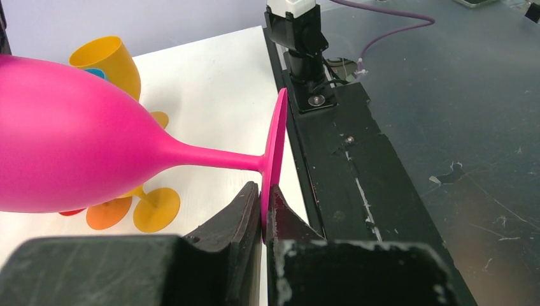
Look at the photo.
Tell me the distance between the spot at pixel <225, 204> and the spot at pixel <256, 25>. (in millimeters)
Straight line: 544 millimeters.
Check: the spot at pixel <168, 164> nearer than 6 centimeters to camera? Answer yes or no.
no
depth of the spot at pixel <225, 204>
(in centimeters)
Somewhere near 41.0 centimeters.
